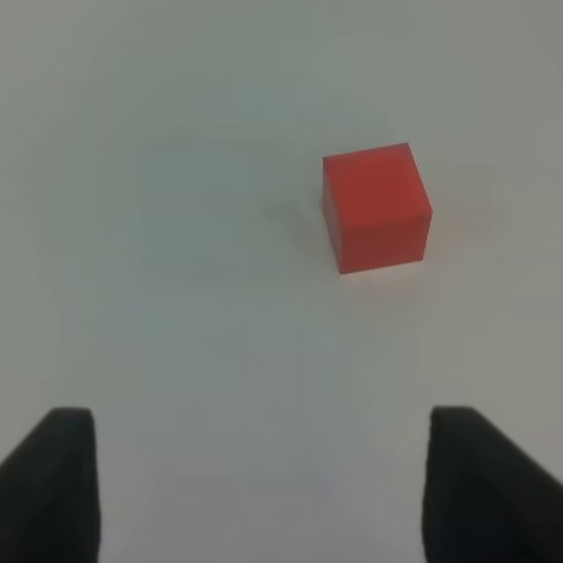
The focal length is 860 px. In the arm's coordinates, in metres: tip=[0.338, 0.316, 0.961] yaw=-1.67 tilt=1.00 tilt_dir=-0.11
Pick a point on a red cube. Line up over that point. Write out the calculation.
Red cube: pixel (377, 205)
Going straight down, the gripper lands: below the image
Error right in the image: about 0.056 m
Error up in the image: about 0.165 m
Image right, in the arm's axes = (cos(yaw), sin(yaw)) = (cos(-1.67), sin(-1.67)) = (-0.099, -0.995)
Image up, in the arm's axes = (-sin(yaw), cos(yaw)) = (0.995, -0.099)
Move = error right * image right + error up * image up = 0.056 * (-0.099, -0.995) + 0.165 * (0.995, -0.099) = (0.159, -0.072) m
Target = tip + move = (0.338, 0.316) + (0.159, -0.072) = (0.497, 0.244) m
Distance to move = sqrt(0.159^2 + (-0.072)^2) = 0.175 m
Already lined up (within 0.02 m)? 0.175 >= 0.02, so no
